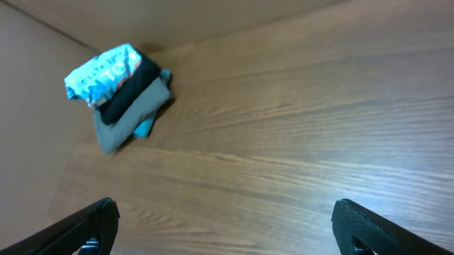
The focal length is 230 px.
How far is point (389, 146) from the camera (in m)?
0.368
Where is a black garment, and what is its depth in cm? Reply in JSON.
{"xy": [112, 109], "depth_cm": 65.9}
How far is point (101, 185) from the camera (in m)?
0.728
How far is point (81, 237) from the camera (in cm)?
7.2
